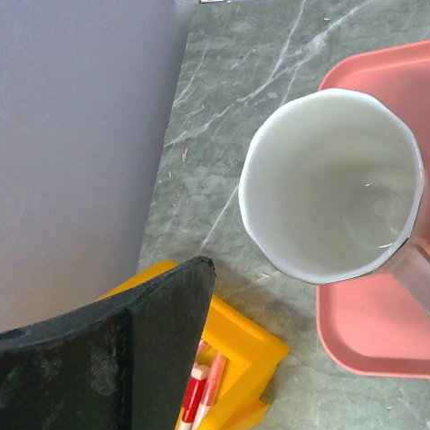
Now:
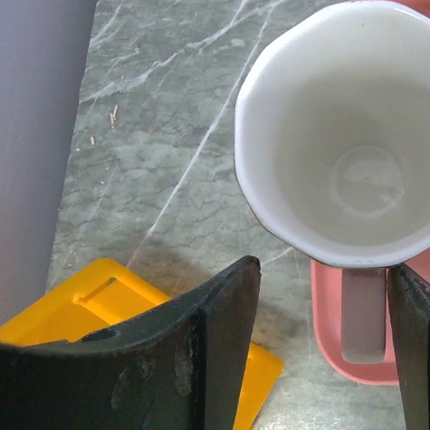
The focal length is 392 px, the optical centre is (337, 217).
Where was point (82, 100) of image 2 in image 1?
[165, 145]
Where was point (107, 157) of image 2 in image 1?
[178, 186]
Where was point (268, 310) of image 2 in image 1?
[285, 308]
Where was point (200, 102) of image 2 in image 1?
[243, 142]
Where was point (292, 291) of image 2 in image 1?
[306, 293]
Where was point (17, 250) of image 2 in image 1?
[117, 255]
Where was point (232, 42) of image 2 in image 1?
[268, 95]
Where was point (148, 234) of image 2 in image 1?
[202, 245]
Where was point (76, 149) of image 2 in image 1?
[159, 181]
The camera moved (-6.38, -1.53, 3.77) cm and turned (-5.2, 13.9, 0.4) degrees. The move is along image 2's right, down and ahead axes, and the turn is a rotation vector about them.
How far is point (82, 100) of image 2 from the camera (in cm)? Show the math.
Match in image 1: (165, 145)
Lens distortion: small
Corrected for the turn = (165, 145) rotated by (5.2, -13.9, -0.4) degrees = (28, 95)
Disparity in x = 28 - 82 = -54 px
Pixels from centre = 28 - 337 = -309 px
Depth = (focal length × move right - pixels from centre × move ahead) / disparity = (392 × (-6.38) - (-309) × 3.77) / (-54) = (-2500.96 - (-1164.93)) / (-54) = -1336.03 / (-54) = 24.7 cm
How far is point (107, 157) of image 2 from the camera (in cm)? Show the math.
Match in image 1: (178, 186)
Lens distortion: small
Corrected for the turn = (178, 186) rotated by (5.2, -13.9, -0.4) degrees = (49, 144)
Disparity in x = 49 - 107 = -58 px
Pixels from centre = 49 - 337 = -288 px
Depth = (focal length × move right - pixels from centre × move ahead) / disparity = (392 × (-6.38) - (-288) × 3.77) / (-58) = (-2500.96 - (-1085.76)) / (-58) = -1415.2 / (-58) = 24.4 cm
